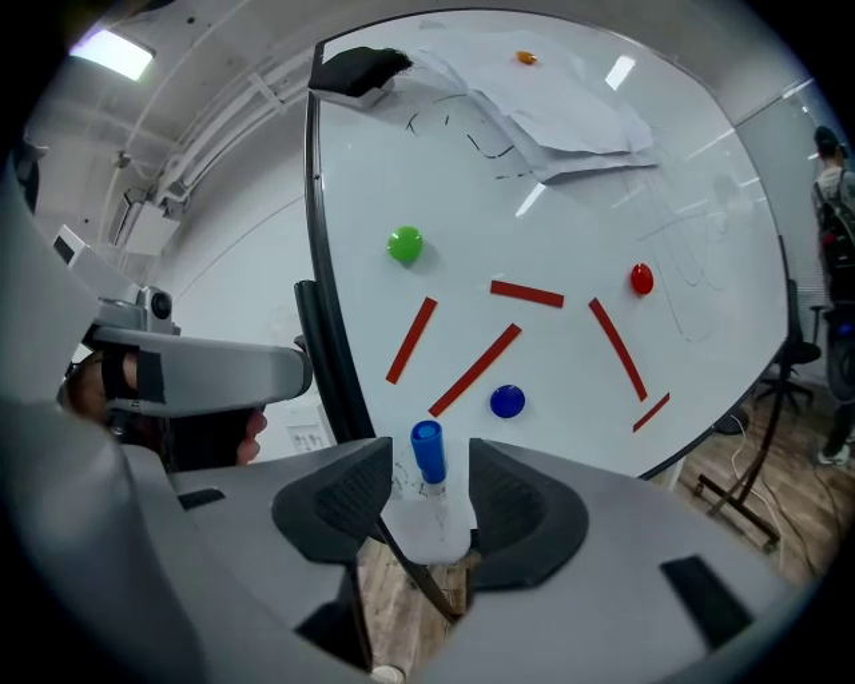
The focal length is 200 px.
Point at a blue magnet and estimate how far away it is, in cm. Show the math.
Position in the image: (509, 400)
Edges: (490, 401), (524, 401)
Apparent size = 524 − 490 = 34 px
Physical size ≈ 2.8 cm
Depth = focal length × physical size / apparent size = 200 × 2.8 / 34 = 16.5 cm
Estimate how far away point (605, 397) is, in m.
0.153
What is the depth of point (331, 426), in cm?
17.6
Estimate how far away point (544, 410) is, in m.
0.161
